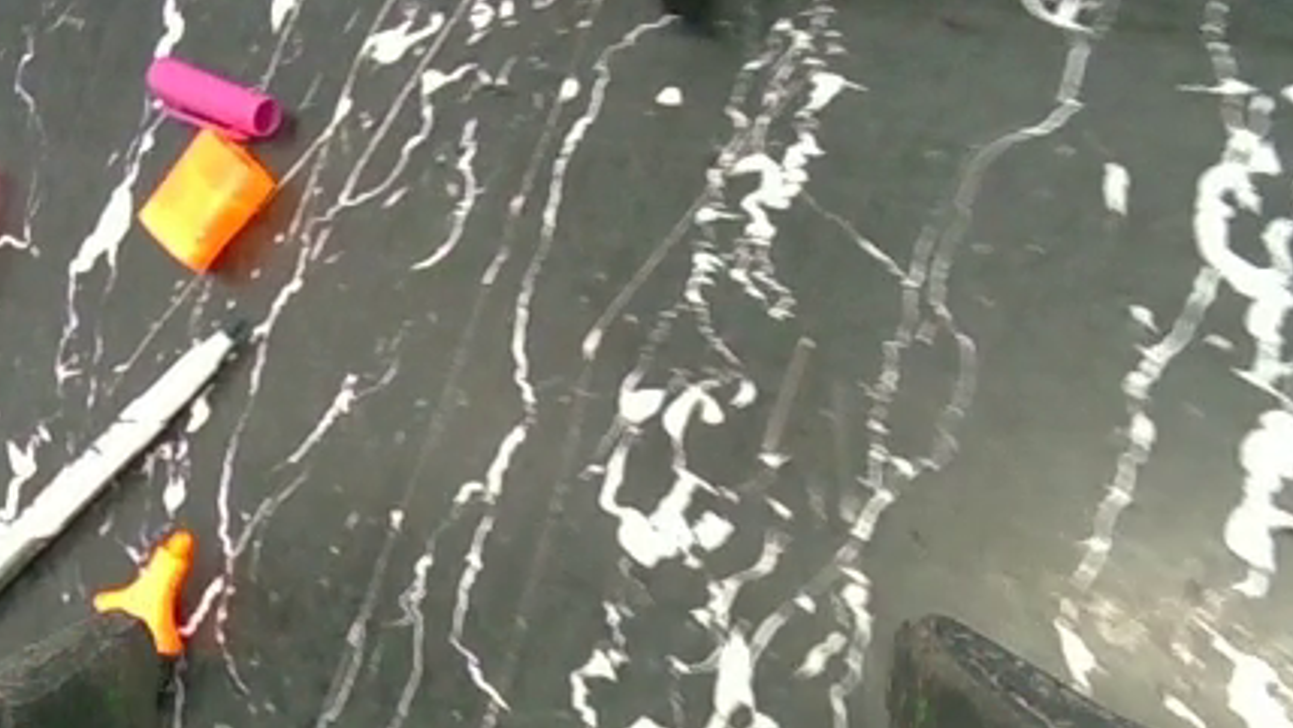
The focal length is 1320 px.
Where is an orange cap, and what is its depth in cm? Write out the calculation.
Pixel: (219, 185)
Opposite edges: (166, 250), (245, 151)
Apparent size = sqrt((245 - 166)^2 + (250 - 151)^2) = 127 px
Actual size ≈ 3.3 cm
Distance from the camera = focal length * actual size / apparent size = 1320 * 3.3 / 127 = 34.3 cm
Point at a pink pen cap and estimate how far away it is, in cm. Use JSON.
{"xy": [200, 98], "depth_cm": 35.1}
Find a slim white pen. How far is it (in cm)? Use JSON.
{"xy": [22, 536], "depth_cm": 35.1}
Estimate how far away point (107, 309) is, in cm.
36.5
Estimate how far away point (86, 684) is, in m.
0.128
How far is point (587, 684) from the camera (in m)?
0.288
